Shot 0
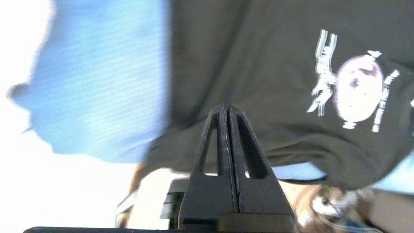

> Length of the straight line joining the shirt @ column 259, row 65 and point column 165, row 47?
About 14.0 centimeters.
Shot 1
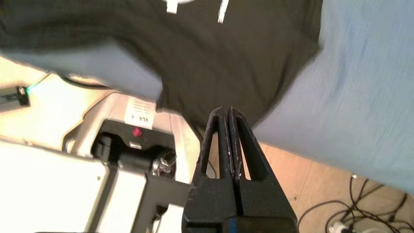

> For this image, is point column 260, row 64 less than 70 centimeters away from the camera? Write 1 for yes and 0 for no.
1
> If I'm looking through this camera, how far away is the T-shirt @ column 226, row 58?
About 35.8 centimeters.
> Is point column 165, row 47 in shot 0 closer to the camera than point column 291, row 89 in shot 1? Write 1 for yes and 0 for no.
1
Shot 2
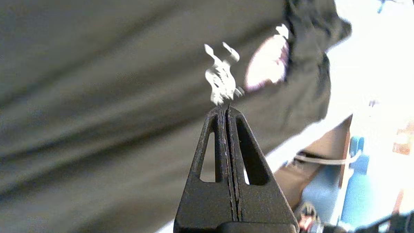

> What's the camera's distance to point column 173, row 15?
About 19.2 centimeters.
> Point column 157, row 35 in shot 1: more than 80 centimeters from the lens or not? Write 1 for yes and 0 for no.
0
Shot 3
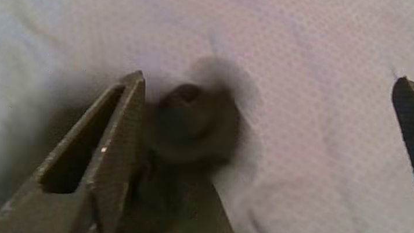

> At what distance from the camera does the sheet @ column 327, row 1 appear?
About 33.2 centimeters.
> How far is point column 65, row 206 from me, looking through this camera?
About 7.6 centimeters.
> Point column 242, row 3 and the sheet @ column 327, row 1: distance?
About 8.1 centimeters.
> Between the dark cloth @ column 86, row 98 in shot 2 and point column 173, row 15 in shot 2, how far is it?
About 9.8 centimeters.
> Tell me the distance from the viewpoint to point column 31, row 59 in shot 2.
About 13.0 centimeters.
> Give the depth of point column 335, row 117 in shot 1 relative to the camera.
About 34.8 centimeters.
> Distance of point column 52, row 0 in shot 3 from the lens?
About 30.7 centimeters.
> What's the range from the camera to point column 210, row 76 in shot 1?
About 37.0 centimeters.
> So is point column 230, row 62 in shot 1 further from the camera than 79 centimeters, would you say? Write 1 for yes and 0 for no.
0
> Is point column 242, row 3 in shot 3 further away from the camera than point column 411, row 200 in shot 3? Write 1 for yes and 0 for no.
1
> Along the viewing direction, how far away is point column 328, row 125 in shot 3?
About 28.6 centimeters.
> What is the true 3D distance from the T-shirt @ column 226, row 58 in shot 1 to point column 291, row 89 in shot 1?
About 12.1 centimeters.
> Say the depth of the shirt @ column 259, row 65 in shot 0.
About 32.1 centimeters.
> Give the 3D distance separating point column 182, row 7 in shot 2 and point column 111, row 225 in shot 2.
About 18.7 centimeters.
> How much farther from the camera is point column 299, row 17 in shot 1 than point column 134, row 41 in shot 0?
7.5 centimeters.
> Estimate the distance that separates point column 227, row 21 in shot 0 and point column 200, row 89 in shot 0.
About 10.2 centimeters.
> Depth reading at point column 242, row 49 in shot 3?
About 30.5 centimeters.
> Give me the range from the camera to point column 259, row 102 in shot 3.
About 28.9 centimeters.
